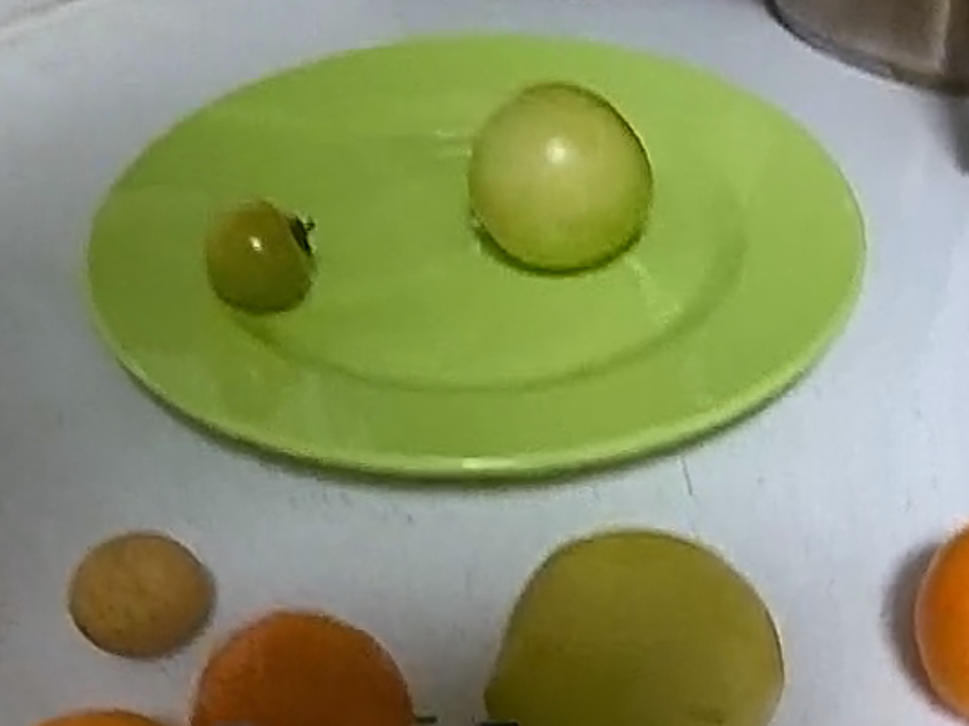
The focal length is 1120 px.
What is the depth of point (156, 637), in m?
0.219
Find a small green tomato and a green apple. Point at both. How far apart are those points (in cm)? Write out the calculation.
Small green tomato: at (262, 255), depth ~ 28.9 cm
Green apple: at (559, 198), depth ~ 28.0 cm
Difference across the image ~ 7.8 cm
Depth difference = 28.9 - 28.0 = 0.9 cm
Total distance = sqrt(difference across the image**2 + depth difference**2) = sqrt(7.8**2 + 0.9**2) = 7.9 cm
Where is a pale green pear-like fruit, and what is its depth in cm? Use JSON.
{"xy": [637, 670], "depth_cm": 16.8}
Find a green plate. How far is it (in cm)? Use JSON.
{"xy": [784, 367], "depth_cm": 24.4}
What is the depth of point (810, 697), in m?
0.204
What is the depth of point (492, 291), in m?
0.300
